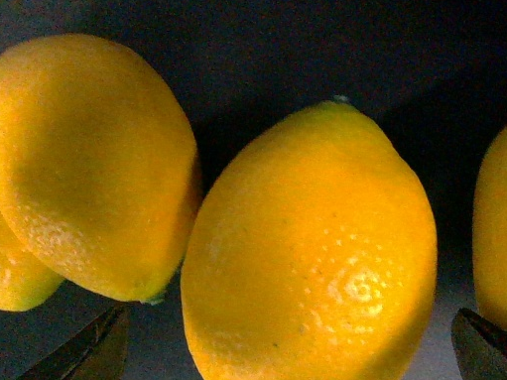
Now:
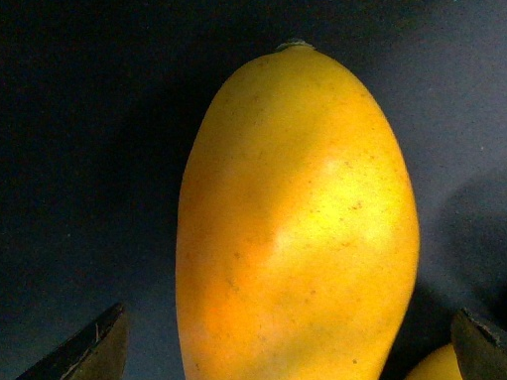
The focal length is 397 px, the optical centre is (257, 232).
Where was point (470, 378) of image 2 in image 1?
on the gripper
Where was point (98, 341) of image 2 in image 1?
on the gripper
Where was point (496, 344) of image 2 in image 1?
on the gripper
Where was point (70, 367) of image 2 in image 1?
on the gripper
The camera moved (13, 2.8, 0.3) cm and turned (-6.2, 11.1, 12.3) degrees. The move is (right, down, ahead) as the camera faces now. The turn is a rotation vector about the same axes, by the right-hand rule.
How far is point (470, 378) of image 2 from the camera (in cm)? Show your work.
Same point in image 1: it moves with the camera, so can't triangulate
Depth ≈ 9.1 cm
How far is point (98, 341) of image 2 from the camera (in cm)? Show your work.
Same point in image 1: it moves with the camera, so can't triangulate
Depth ≈ 8.3 cm
